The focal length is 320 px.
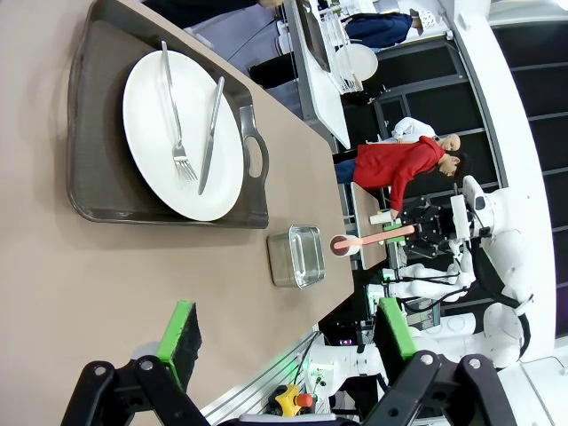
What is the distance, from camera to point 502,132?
12.327 ft

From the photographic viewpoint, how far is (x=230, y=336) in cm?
46.8

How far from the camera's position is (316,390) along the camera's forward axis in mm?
984

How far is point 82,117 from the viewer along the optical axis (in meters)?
0.29

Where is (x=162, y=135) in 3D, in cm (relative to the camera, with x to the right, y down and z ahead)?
(-15.5, -10.6, 38.7)

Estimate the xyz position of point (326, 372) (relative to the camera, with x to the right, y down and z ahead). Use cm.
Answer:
(14.6, 52.3, 100.1)

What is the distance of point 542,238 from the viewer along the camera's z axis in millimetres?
3472

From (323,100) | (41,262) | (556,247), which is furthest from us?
(556,247)

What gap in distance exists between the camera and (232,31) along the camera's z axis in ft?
8.00

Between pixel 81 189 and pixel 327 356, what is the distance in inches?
37.94

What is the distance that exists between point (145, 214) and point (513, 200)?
66.4cm

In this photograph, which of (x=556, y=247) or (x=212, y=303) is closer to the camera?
(x=212, y=303)

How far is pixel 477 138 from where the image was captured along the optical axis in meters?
4.25

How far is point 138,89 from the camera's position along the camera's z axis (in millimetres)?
351

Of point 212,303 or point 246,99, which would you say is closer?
point 212,303

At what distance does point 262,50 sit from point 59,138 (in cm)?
318.6

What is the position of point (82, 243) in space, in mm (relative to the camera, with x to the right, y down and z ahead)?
(-200, 26, 277)

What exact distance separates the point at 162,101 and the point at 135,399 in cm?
39.0

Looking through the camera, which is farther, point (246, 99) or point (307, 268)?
point (307, 268)

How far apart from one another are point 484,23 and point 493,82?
106.7 centimetres

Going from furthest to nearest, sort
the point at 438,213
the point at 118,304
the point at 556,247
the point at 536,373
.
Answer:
1. the point at 556,247
2. the point at 536,373
3. the point at 438,213
4. the point at 118,304

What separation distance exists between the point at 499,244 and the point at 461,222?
0.15 metres

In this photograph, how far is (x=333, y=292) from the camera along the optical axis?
96.2cm
